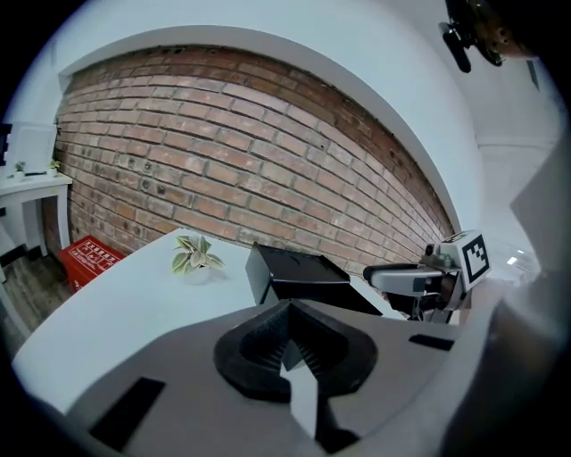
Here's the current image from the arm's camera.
The point at [194, 134] and the box @ [294, 278]: distance in cm? Tell me briefly.
=> I'd say 52.5 cm.
If I'm looking through this camera, how far away is the box @ [294, 278] in cm? Tell me briefly.
=> About 25.6 cm.
how far away is the point at [304, 268] from the point at [309, 155]
Report lengths in cm. Tell me briefly.
=> Around 37.6 cm, point to point.
From the camera's point of view, which is nearer: the point at [304, 268] or the point at [243, 167]? Tell me briefly.
=> It's the point at [304, 268].
what is distance of the point at [319, 133] to the camera
Report lengths in cm. Tell me briefly.
=> Close to 42.3 cm.
